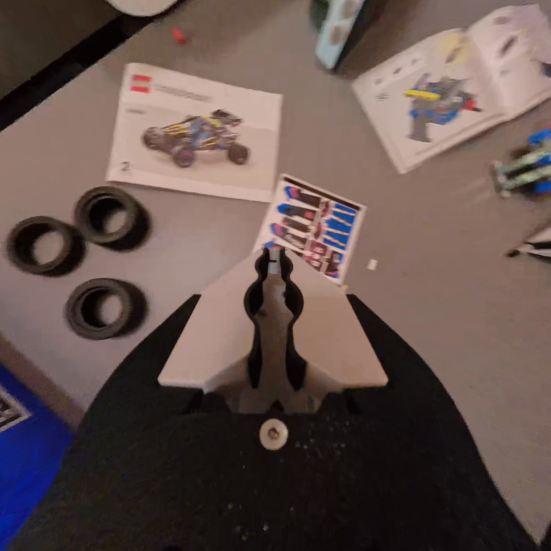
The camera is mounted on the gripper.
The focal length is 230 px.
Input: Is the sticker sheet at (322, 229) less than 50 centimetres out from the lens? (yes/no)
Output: yes
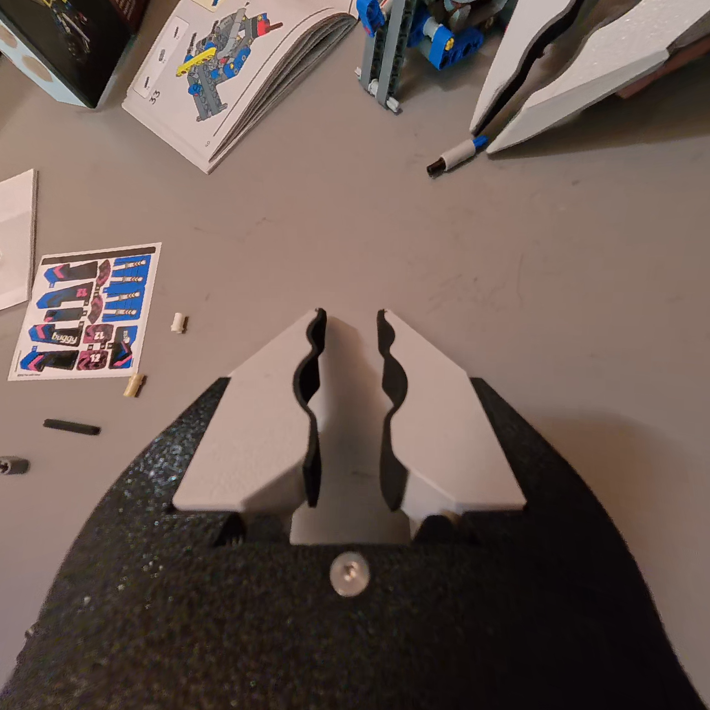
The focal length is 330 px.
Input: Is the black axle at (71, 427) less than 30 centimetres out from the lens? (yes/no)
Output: yes
